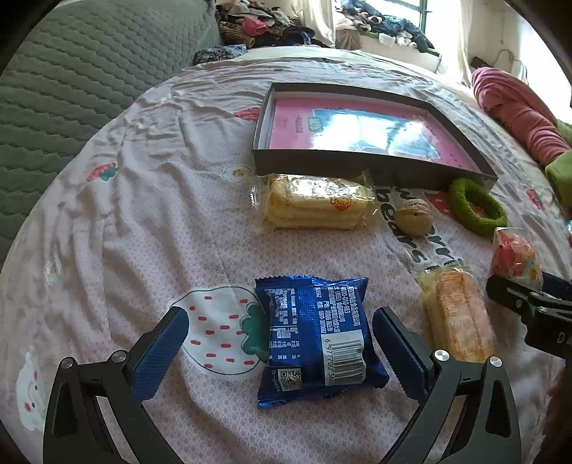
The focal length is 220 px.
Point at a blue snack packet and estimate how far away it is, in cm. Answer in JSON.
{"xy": [314, 339], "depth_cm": 10.3}
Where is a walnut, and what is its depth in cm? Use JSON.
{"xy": [414, 216], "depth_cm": 15.6}
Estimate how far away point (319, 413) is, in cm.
9.1
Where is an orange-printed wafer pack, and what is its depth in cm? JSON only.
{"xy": [454, 314], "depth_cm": 9.4}
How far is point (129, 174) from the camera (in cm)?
21.8
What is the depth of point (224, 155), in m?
0.231
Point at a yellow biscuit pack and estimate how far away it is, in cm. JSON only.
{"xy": [314, 203], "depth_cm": 15.5}
